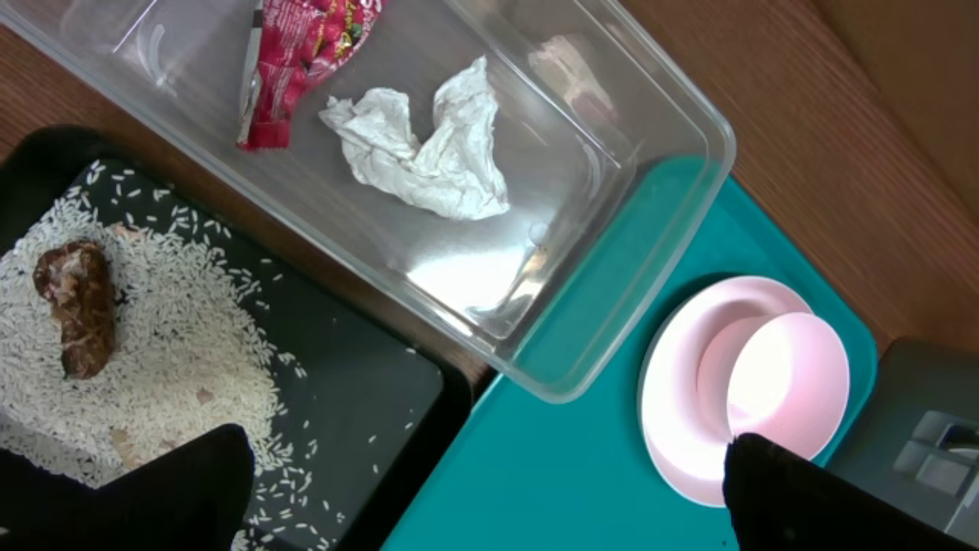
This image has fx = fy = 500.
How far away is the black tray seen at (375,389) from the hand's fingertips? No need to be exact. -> 249 mm
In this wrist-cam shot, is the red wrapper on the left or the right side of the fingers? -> Left
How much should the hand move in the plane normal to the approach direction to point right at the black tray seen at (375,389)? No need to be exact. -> 77 mm left, 139 mm down
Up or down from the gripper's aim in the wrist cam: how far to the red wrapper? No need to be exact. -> 73 mm up
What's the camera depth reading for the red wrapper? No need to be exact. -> 277 mm
